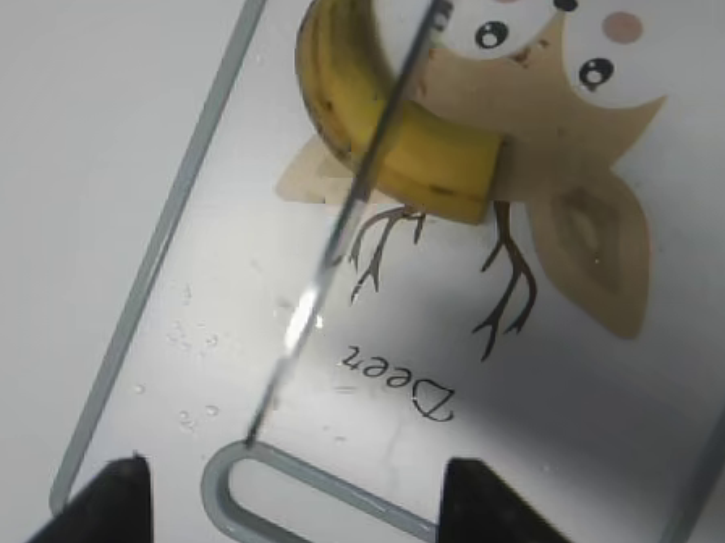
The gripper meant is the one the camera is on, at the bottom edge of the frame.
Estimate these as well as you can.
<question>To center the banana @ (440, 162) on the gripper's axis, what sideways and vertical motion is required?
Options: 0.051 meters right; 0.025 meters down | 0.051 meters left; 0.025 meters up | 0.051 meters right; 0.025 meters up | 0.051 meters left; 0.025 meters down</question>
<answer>0.051 meters right; 0.025 meters up</answer>
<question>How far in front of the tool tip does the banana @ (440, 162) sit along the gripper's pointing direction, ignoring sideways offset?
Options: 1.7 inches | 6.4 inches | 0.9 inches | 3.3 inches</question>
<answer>6.4 inches</answer>
